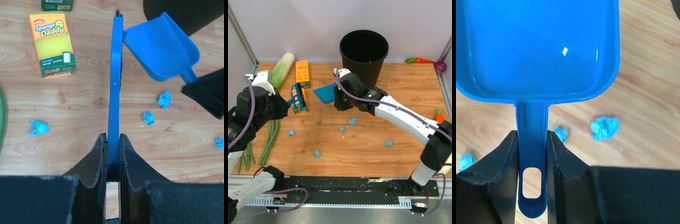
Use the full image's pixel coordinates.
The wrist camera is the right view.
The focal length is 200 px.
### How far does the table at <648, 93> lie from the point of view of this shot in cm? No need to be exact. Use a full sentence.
From where the picture was taken, the table at <648, 93> is about 33cm away.

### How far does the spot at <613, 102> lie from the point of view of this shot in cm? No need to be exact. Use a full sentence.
From where the picture was taken, the spot at <613, 102> is about 34cm away.

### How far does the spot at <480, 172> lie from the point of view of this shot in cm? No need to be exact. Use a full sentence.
From where the picture was taken, the spot at <480, 172> is about 7cm away.

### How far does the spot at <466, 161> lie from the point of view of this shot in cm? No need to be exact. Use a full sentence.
From where the picture was taken, the spot at <466, 161> is about 33cm away.

